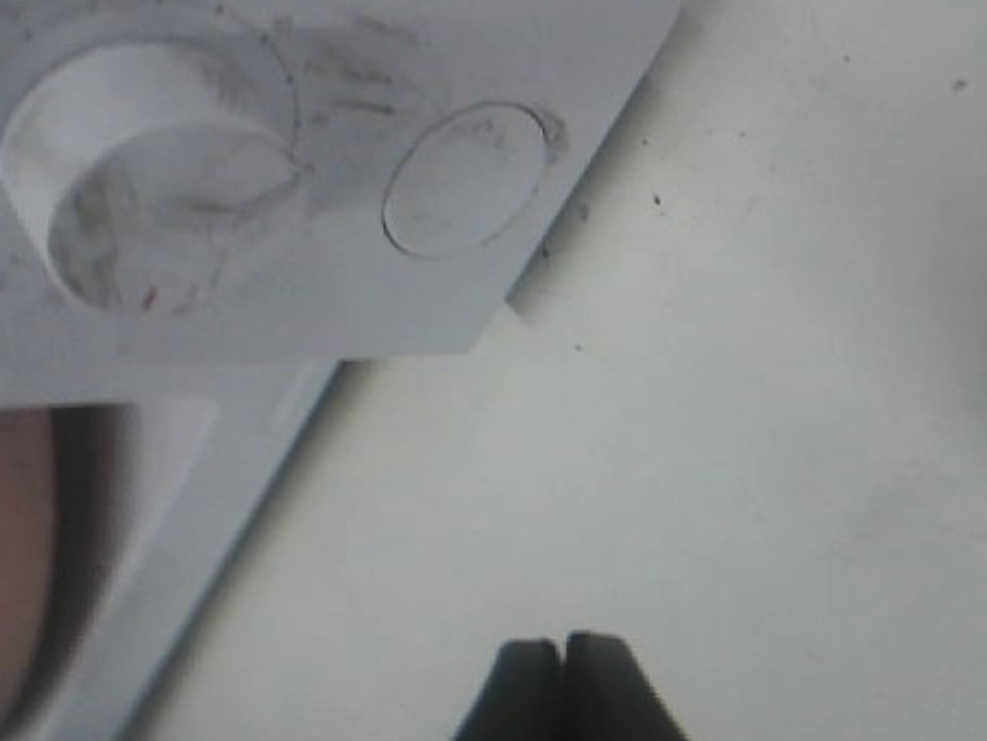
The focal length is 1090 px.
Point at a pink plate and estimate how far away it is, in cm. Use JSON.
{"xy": [1, 596], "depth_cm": 29.7}
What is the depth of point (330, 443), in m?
0.32
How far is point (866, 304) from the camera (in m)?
0.20
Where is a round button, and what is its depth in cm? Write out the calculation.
Position in the image: (471, 177)
Endpoints: (400, 247), (532, 115)
Apparent size = √((532 − 400)² + (247 − 115)²) = 187 px
True size ≈ 3.5 cm
Distance = focal length × true size / apparent size = 1090 × 3.5 / 187 = 20.4 cm
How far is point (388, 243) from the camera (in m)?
0.20
